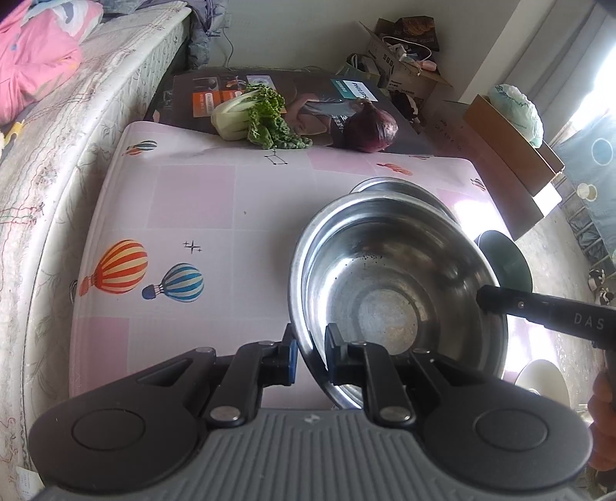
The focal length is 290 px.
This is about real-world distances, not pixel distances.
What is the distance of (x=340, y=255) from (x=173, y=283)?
0.574 ft

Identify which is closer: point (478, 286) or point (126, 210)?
point (478, 286)

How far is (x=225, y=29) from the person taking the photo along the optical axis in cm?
114.2

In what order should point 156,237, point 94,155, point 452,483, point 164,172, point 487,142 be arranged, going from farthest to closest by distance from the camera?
1. point 487,142
2. point 94,155
3. point 164,172
4. point 156,237
5. point 452,483

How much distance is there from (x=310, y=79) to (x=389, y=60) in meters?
0.962

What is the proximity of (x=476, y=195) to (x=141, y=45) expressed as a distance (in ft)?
2.728

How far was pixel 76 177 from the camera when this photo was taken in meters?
0.328

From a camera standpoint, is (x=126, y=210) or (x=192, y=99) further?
(x=192, y=99)

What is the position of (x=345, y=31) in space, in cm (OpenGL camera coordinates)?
(20.6, 134.3, -126.2)

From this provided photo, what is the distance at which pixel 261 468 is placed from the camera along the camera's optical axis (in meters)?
0.044

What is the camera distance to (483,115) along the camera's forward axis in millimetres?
757

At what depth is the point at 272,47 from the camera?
4.288 feet

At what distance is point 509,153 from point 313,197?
81.3cm

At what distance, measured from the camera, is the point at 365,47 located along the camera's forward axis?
1361 millimetres

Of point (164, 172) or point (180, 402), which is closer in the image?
point (180, 402)

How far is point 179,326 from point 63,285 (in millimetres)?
243

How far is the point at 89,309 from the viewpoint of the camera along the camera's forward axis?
0.746 feet

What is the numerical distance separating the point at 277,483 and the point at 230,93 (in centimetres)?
64.6

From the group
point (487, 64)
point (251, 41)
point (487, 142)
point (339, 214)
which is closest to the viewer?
point (339, 214)

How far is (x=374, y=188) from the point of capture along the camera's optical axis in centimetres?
32.8

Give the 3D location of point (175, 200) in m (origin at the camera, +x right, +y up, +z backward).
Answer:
(-0.159, 0.073, -0.307)

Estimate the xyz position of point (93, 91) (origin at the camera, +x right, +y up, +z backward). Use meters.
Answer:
(-0.369, 0.291, -0.315)

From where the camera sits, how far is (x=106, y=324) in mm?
223
